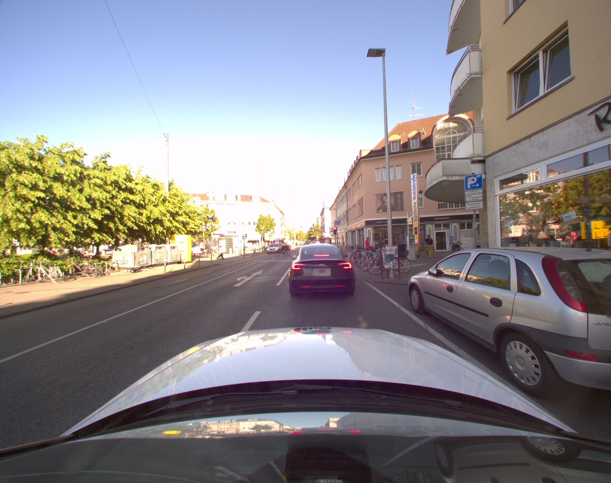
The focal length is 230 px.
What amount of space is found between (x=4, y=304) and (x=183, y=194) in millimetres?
17064

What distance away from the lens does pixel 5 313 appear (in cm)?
588

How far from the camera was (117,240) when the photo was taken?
1597 cm

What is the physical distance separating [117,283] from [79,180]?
698 cm

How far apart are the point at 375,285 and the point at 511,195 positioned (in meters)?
5.85

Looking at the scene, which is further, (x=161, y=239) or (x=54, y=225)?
(x=161, y=239)

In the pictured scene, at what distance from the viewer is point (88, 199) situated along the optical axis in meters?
12.5

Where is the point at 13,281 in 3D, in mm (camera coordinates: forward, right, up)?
(9907, -12823, -1761)

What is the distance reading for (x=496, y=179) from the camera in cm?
817

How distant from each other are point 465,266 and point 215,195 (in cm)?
8501

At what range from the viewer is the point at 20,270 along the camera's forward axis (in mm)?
9864

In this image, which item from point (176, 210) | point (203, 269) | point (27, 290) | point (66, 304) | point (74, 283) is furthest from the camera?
point (176, 210)

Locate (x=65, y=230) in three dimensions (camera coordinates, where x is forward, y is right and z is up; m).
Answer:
(11.00, -11.75, 0.44)

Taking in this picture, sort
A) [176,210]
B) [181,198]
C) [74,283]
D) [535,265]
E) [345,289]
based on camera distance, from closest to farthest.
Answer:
[535,265] → [345,289] → [74,283] → [176,210] → [181,198]

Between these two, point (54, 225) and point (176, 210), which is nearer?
point (54, 225)

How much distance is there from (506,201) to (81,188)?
19.3 metres

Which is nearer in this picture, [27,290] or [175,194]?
[27,290]

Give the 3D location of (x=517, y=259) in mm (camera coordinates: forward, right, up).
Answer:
(2552, 2315, -209)

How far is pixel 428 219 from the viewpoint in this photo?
24.9 meters

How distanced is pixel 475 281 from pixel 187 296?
7.14 metres

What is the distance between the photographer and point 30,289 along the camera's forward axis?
894 cm

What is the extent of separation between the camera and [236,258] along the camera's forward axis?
1048 inches

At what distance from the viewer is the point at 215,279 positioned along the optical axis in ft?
33.9
